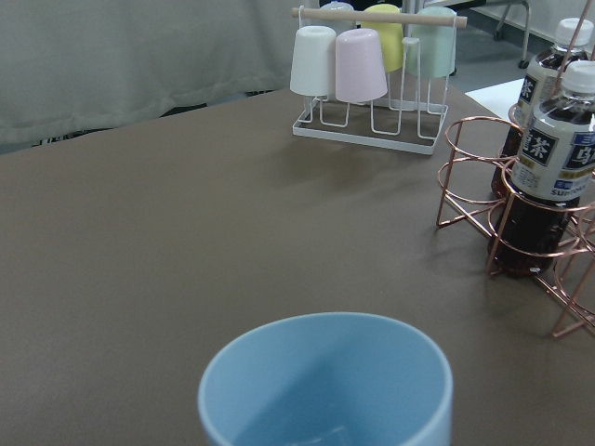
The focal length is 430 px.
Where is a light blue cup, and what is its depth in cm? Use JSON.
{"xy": [325, 378], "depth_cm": 18.1}
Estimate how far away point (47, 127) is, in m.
1.267
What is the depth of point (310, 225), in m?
0.549
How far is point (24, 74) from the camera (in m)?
1.172
